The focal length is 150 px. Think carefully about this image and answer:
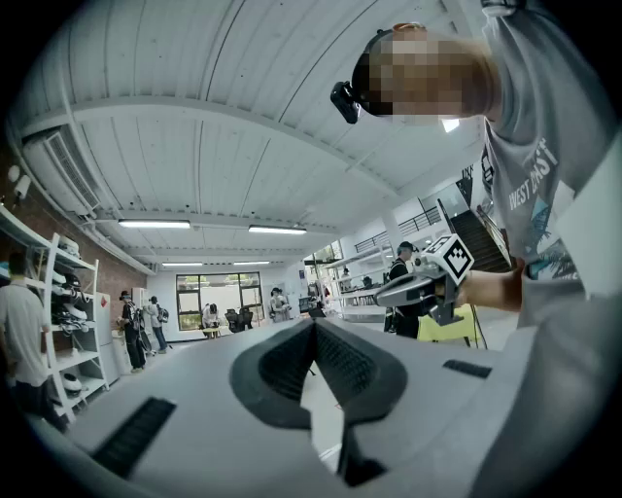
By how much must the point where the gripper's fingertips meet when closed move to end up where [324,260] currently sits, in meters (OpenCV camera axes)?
(0.441, 0.408, 5.489)

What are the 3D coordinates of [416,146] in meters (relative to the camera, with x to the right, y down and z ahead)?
(1.573, -1.544, 1.672)

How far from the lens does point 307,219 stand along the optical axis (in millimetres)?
3404

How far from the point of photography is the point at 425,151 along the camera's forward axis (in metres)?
1.760

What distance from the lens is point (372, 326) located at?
10.144ft

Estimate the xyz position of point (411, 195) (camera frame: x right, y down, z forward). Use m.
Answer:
(2.009, -1.062, 2.549)

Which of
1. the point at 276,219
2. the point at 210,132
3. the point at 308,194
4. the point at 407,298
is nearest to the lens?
the point at 407,298

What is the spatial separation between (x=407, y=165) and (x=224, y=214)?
343.9 cm

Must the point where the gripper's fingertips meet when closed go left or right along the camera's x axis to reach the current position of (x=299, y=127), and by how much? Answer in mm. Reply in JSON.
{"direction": "left", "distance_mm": 142}

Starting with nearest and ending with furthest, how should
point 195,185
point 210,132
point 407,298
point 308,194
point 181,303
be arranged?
point 407,298 < point 210,132 < point 195,185 < point 308,194 < point 181,303

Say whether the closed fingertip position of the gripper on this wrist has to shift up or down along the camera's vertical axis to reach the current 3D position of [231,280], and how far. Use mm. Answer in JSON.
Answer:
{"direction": "down", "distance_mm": 1208}

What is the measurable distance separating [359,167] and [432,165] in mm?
1706

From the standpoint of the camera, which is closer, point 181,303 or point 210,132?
point 210,132

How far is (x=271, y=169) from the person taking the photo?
1.802m

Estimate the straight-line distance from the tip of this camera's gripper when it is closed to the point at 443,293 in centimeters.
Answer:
20.4

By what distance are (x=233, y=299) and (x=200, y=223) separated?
3850 mm

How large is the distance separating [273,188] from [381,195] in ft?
7.353

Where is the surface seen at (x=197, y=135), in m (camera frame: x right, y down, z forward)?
(-1.172, -1.153, 1.042)

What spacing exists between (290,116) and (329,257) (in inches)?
197.56

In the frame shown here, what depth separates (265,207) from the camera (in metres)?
2.615

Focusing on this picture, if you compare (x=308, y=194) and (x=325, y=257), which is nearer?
(x=308, y=194)

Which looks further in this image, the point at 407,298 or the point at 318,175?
the point at 318,175

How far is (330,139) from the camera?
1506 mm

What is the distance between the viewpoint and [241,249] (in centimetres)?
439.4

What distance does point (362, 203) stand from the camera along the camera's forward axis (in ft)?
10.331

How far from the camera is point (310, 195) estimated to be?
2538 mm

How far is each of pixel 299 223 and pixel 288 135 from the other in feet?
7.606
